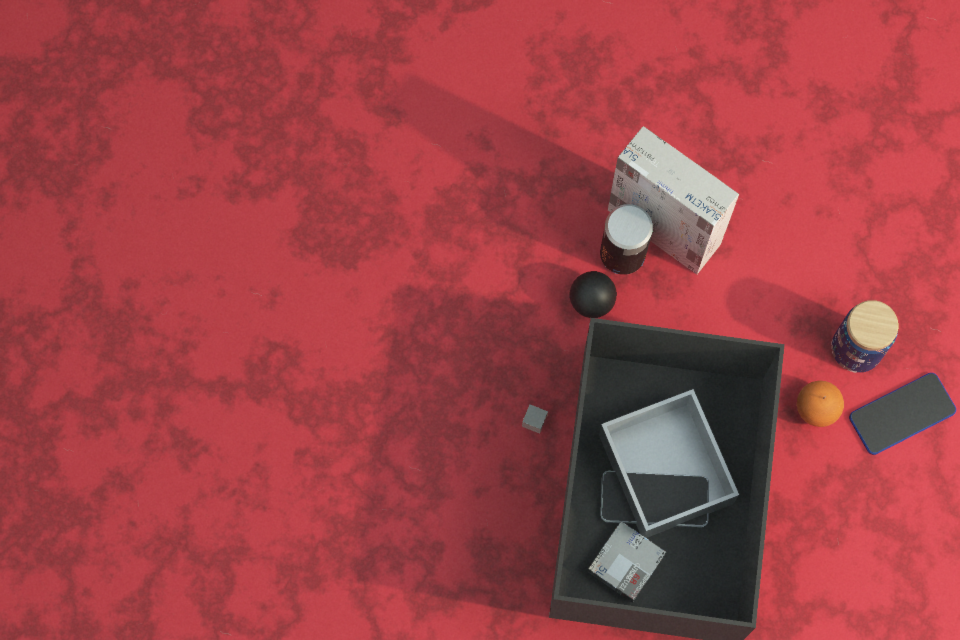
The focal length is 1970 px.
Prompt: Estimate how far from the lens the jar at pixel column 865, row 336 is.
A) 4.53 metres B) 2.67 metres
Response: B) 2.67 metres

Prompt: Say whether the cube at pixel column 534, row 419 is located less than 6 metres from the camera that shot this.
A) No B) Yes
Response: B) Yes

Prompt: distance camera the box at pixel column 673, row 198
A) 1.74 metres B) 2.64 metres
Response: B) 2.64 metres

Prompt: Calculate the distance from the spot at column 883, row 306 to the jar at pixel column 865, row 336.
A) 0.05 metres B) 0.03 metres
Response: A) 0.05 metres

Prompt: how far apart the phone at pixel column 902, row 413 and the box at pixel column 673, row 198
A) 1.99 metres B) 0.46 metres C) 4.15 metres D) 0.96 metres
Response: B) 0.46 metres

